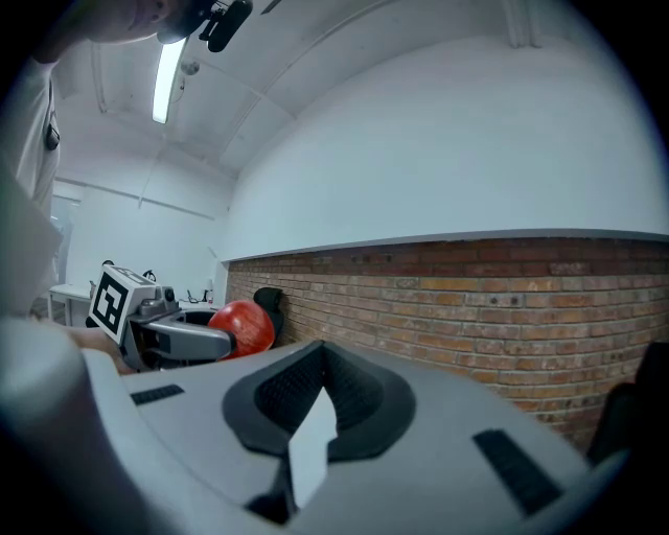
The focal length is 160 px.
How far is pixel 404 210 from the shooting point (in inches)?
22.01

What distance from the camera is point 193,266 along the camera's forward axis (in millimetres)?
1821

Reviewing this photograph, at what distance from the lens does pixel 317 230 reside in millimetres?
836

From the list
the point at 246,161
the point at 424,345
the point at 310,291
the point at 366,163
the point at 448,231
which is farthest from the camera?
the point at 246,161

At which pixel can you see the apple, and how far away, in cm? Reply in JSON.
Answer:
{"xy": [243, 327], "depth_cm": 14.8}

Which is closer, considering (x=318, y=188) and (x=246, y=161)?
(x=318, y=188)

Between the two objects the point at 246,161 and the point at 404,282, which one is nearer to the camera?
the point at 404,282

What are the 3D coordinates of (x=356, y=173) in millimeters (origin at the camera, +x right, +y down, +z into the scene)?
(123, -467, 725)

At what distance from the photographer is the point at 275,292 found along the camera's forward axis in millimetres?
1054

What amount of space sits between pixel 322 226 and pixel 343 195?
0.621 ft

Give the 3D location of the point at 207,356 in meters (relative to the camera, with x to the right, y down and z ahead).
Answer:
(-0.117, 0.084, 0.113)

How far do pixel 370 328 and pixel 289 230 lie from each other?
2.512ft

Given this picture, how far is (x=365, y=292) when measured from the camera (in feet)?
2.515

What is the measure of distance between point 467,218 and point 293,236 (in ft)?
2.892

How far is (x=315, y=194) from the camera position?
896mm

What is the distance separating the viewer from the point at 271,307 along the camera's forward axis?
1.029 metres

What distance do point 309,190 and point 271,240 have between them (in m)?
0.471

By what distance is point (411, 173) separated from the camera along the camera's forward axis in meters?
0.553
